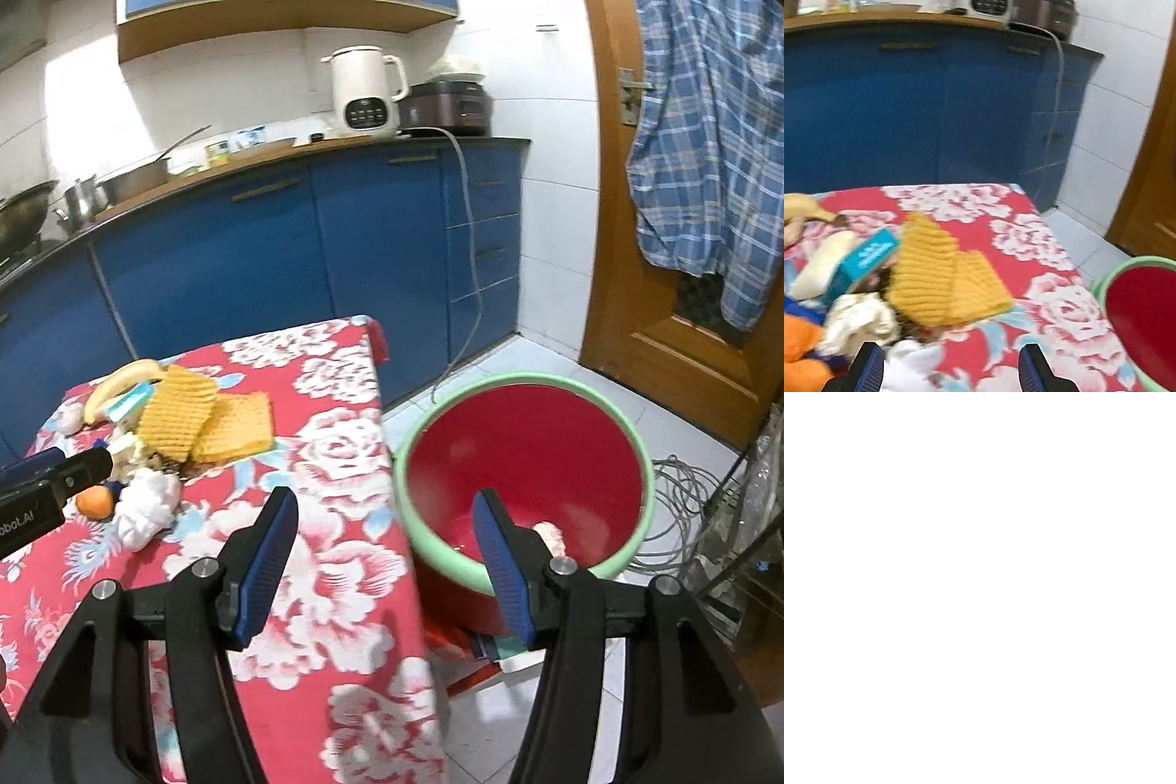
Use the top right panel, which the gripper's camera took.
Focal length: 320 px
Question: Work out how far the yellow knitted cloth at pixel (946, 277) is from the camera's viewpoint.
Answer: The z-distance from the camera to the yellow knitted cloth at pixel (946, 277) is 25.2 cm.

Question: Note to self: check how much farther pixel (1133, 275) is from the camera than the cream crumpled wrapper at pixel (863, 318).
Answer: The depth of pixel (1133, 275) exceeds that of the cream crumpled wrapper at pixel (863, 318) by 23.3 cm.

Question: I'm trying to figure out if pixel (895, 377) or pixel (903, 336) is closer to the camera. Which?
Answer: Between pixel (895, 377) and pixel (903, 336), the one that comes first in depth is pixel (895, 377).

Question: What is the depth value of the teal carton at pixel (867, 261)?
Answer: The photo places the teal carton at pixel (867, 261) at a depth of 20.4 cm.

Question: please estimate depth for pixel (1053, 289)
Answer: From the viewpoint of this photo, pixel (1053, 289) is 31.7 cm away.

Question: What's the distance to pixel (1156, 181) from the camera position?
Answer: In this image, the depth of pixel (1156, 181) is roughly 114.0 cm.

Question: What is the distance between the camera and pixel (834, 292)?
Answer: Measured from the camera, pixel (834, 292) is 21.5 cm away.

